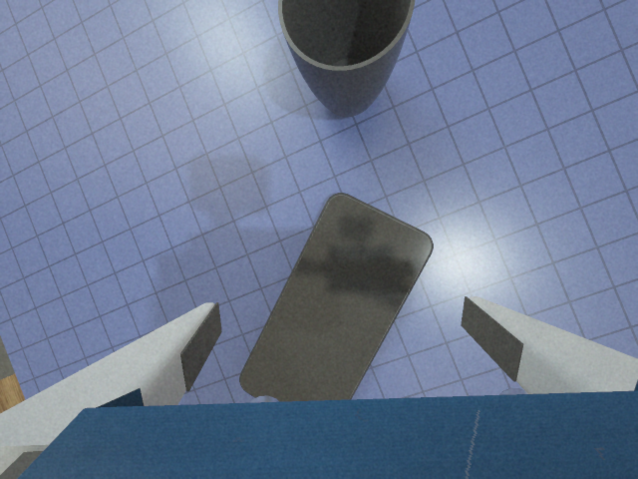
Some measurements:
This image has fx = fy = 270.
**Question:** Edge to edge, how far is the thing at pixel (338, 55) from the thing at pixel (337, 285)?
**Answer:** about 5 cm

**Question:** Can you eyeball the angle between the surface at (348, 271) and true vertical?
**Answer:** about 90°

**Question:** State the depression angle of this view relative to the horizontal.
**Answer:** about 82°

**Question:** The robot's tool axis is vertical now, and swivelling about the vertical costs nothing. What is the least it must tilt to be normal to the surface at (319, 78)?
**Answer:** about 88°

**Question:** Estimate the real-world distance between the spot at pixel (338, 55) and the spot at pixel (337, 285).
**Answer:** about 14 cm

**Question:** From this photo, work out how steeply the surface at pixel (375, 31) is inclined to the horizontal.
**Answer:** about 81°

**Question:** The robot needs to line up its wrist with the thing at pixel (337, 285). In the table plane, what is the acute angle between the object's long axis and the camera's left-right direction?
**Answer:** about 63°

